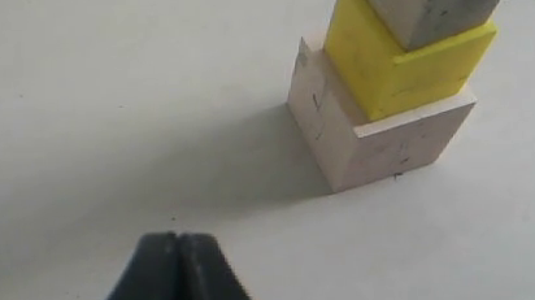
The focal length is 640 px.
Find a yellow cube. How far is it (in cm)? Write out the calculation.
Pixel: (391, 81)
Opposite edges: (326, 39), (465, 81)
Size in pixels = sqrt((465 - 326)**2 + (81 - 39)**2) = 145 px
Actual size ~ 8.2 cm
Distance = focal length * actual size / size in pixels = 640 * 8.2 / 145 = 36.2 cm
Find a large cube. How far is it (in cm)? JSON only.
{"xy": [356, 152], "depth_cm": 38.6}
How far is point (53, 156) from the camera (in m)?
0.460
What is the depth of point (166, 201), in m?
0.438
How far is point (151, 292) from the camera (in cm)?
9.2
